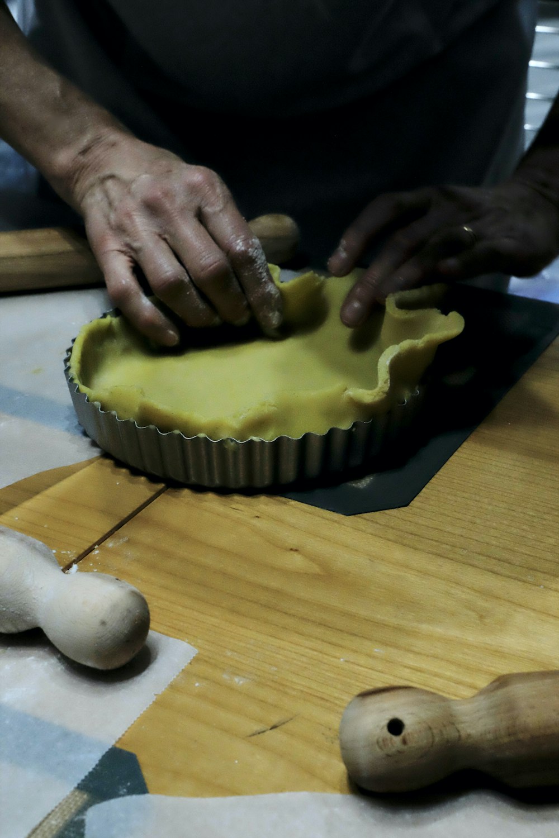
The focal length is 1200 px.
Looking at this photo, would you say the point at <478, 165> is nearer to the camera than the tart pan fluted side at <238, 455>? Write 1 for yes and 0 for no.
0
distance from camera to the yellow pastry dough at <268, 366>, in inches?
It's roughly 30.9 in from the lens.
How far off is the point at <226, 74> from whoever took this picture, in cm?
It's 91.9 cm away.
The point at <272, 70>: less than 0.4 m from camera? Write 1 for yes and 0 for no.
0
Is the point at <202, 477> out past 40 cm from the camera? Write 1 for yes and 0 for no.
1
